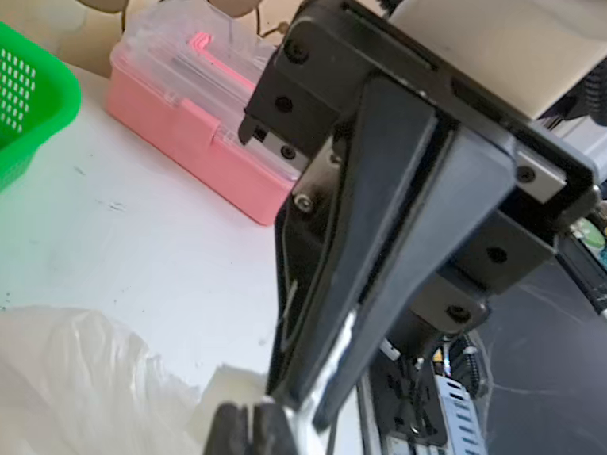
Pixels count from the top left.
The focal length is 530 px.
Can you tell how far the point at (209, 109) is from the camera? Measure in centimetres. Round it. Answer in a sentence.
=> In camera coordinates, the point at (209, 109) has a depth of 55 centimetres.
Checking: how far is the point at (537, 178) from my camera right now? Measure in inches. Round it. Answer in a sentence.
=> From where the picture was taken, the point at (537, 178) is about 7 inches away.
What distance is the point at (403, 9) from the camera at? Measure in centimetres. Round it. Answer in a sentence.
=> The point at (403, 9) lies at roughly 16 centimetres from the camera.
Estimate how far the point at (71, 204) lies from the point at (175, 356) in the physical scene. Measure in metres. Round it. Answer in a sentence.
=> Taking depth into account, the point at (175, 356) and the point at (71, 204) are 0.18 metres apart.
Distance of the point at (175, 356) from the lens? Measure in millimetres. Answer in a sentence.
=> Relative to the camera, the point at (175, 356) sits at a depth of 469 millimetres.
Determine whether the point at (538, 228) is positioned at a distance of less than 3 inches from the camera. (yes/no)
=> No.
